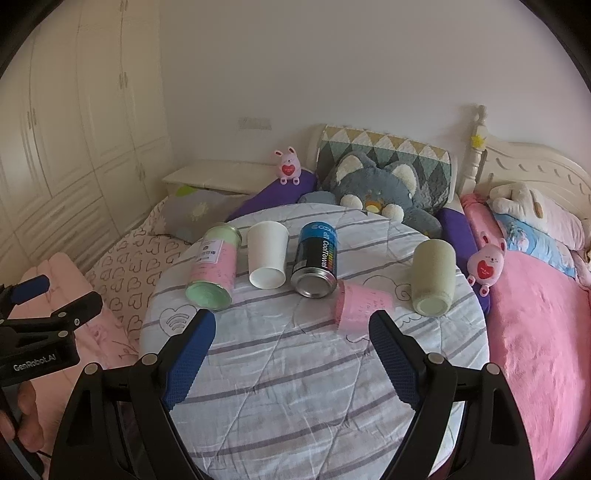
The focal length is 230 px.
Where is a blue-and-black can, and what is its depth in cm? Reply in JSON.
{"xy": [314, 267], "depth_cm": 29.4}
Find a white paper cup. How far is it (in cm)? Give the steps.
Location: (267, 239)
Opposite edges: (267, 220), (267, 288)
Apparent size = 288 - 220 = 68 px
Actual size ≈ 10.4 cm
Depth = focal length × actual size / apparent size = 230 × 10.4 / 68 = 35.2 cm
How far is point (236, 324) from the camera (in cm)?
29.0
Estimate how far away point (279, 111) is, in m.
1.182
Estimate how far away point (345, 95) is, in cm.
96.2
